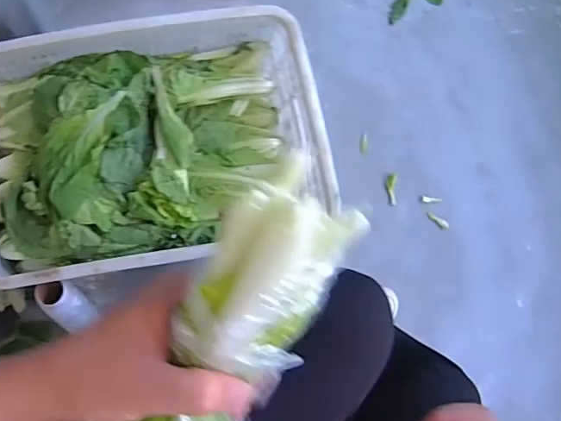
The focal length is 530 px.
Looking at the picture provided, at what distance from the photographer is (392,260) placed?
1.111 meters

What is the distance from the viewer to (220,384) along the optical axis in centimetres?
24.1

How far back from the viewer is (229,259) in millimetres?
229

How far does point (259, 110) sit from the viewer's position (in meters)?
0.894

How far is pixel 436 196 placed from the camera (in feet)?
3.893

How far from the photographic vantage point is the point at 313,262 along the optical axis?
9.21 inches

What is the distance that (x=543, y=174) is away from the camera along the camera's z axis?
1.317 meters
